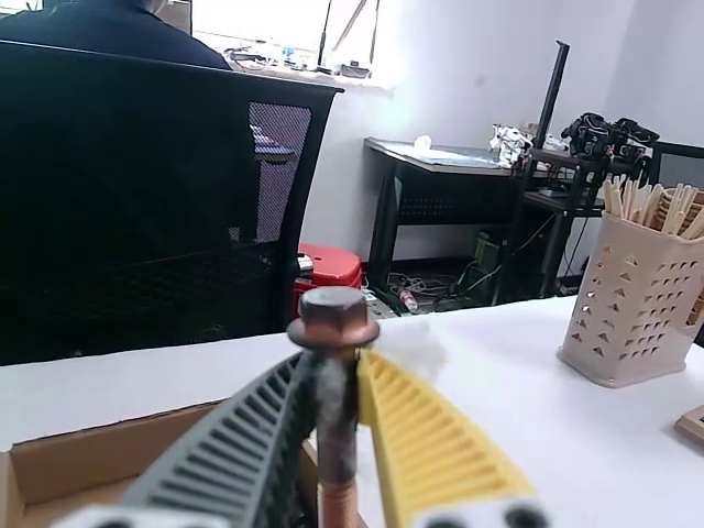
(1) Guess how far pixel 408,149 is from the lens. [cm] Return JSON.
Solution: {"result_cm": 205}
(2) Depth reading at pixel 364,376, in cm? Return JSON.
Solution: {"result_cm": 11}
(3) am i right that pixel 438,234 is further from camera than pixel 528,207
Return JSON.
Solution: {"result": true}
